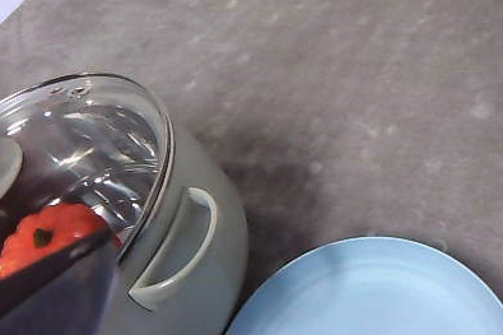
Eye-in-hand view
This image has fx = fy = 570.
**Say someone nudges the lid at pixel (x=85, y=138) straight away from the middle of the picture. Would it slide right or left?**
Left

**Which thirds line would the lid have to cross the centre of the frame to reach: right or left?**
Right

